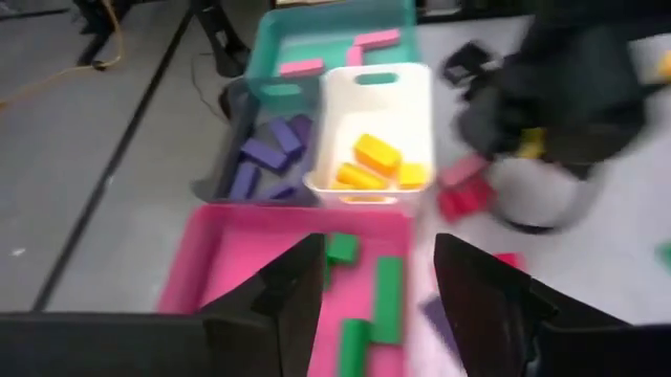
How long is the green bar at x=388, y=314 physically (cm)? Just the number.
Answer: 9.0
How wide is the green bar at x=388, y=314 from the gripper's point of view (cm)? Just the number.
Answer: 3.0
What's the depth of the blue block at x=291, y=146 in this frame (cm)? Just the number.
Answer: 48.1
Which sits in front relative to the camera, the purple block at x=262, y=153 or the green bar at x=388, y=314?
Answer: green bar
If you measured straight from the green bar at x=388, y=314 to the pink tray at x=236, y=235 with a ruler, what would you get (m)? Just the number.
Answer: 0.218
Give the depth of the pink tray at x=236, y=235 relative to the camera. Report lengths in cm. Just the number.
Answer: 44.3
